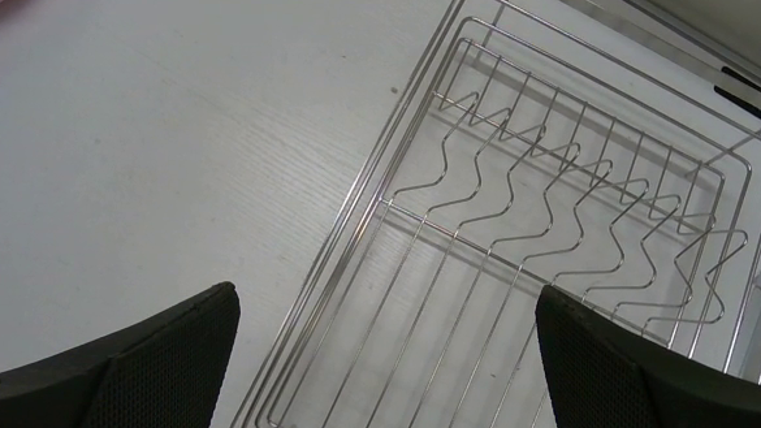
**Hey, is the dish rack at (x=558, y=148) within 70 centimeters of your fingertips right now? Format: JSON**
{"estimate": true}

